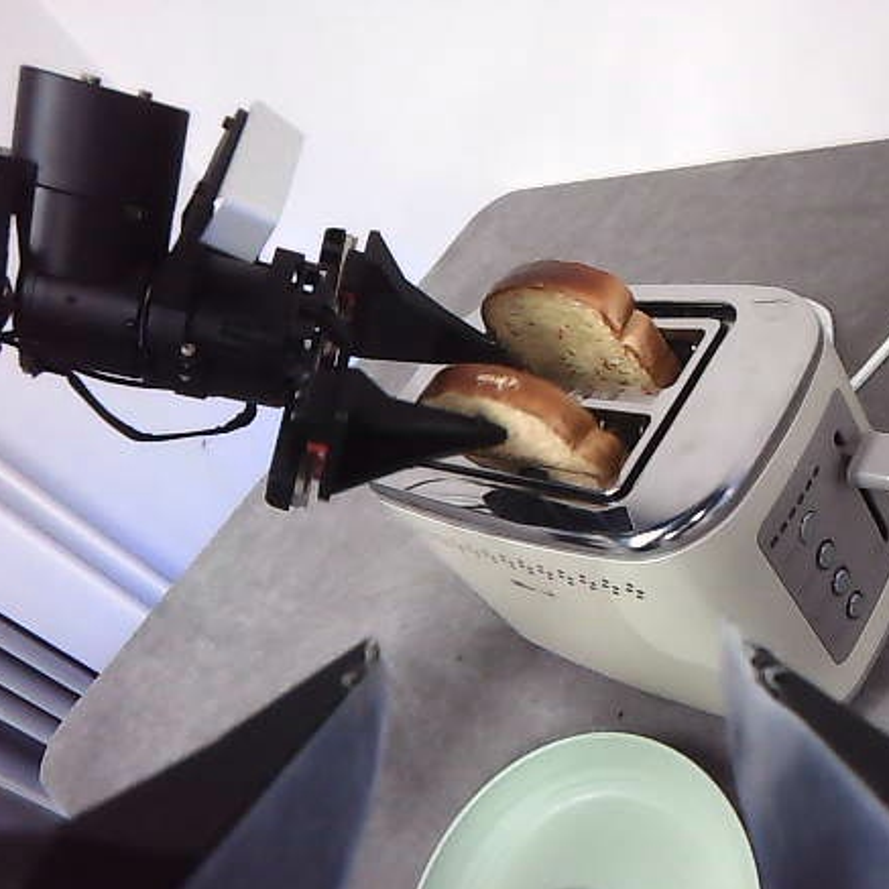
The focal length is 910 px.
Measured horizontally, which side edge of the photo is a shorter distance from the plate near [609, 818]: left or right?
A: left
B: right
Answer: B
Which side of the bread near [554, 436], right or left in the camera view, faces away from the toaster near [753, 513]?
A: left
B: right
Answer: A
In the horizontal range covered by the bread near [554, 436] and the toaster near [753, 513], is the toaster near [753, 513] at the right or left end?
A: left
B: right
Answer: B
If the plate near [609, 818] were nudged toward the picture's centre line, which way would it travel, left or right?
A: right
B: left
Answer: B
